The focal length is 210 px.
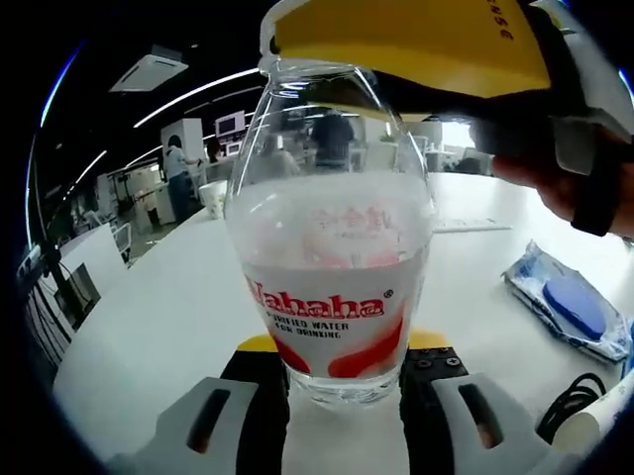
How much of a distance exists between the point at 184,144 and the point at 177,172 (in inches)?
84.19

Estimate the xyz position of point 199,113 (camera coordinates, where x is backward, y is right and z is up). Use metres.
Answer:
(-3.768, -3.556, 3.393)

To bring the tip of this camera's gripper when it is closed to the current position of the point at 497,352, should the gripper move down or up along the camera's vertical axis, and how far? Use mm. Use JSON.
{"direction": "down", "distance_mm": 34}

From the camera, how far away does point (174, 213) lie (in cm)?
277.5

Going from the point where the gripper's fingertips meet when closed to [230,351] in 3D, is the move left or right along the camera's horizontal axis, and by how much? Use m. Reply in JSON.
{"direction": "left", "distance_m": 0.082}

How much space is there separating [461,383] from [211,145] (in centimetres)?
276.3

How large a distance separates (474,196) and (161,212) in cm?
464.1

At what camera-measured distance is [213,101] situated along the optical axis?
12.171ft

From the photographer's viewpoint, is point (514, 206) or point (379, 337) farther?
point (514, 206)

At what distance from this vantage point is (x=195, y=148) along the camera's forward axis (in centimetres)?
396.5

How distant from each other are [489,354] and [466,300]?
6.5 centimetres

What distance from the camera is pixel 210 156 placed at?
2.037m

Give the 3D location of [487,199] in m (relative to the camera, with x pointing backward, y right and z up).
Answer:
(-0.458, 0.416, 0.122)

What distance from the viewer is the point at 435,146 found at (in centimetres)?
297.5

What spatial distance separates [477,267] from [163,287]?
0.405 meters

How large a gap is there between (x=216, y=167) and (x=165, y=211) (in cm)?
208.6

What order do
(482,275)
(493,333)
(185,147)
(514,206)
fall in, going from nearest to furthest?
(493,333), (482,275), (514,206), (185,147)

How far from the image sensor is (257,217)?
0.046 m

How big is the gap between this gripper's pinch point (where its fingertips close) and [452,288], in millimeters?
133

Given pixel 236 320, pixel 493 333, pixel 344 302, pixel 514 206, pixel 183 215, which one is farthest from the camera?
pixel 183 215

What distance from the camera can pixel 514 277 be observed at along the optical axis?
16.2 centimetres

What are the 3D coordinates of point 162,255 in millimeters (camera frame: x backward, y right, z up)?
(-292, -325, -22)

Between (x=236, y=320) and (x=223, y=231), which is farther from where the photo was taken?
(x=223, y=231)

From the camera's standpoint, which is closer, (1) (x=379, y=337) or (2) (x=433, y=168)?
(1) (x=379, y=337)

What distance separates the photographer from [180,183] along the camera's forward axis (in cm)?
245.9

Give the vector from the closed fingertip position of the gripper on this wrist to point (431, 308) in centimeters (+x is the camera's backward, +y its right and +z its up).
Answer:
(-4.2, 8.7, -0.7)

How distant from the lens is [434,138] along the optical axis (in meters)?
3.788
